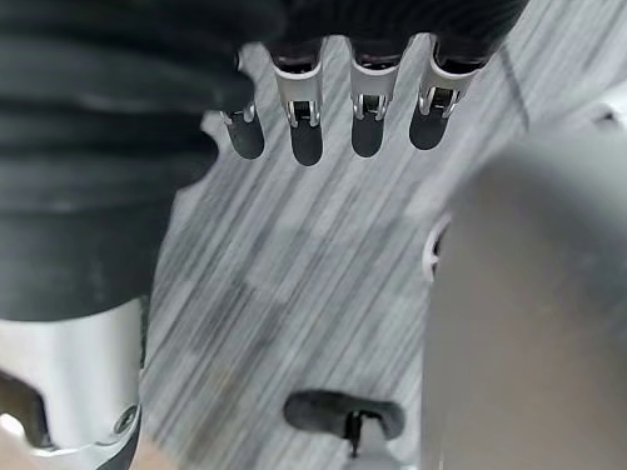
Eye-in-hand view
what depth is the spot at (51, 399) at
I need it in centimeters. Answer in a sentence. Relative to the camera, the spot at (51, 399) sits at a depth of 6.0 centimetres.
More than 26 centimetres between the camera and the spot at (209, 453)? yep
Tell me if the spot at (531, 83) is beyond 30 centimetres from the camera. yep
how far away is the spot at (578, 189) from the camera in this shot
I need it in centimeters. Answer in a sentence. The z-distance from the camera to the spot at (578, 189) is 16.2 centimetres.
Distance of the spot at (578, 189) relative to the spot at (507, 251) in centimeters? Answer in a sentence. The actual distance between the spot at (507, 251) and the spot at (578, 189) is close to 3.8 centimetres.
